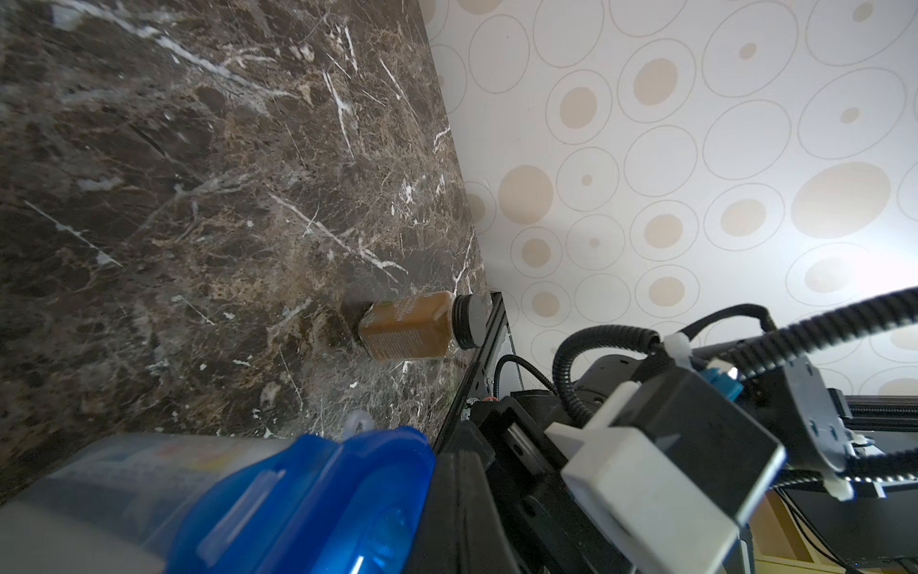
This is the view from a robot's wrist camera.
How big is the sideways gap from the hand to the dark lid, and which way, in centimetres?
Right by 1.2 cm
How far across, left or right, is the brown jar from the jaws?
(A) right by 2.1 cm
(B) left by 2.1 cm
(B)
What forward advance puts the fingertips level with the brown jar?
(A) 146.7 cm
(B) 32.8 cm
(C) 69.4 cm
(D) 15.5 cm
(D)
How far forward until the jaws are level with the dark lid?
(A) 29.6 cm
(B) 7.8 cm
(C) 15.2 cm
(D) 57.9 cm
(C)
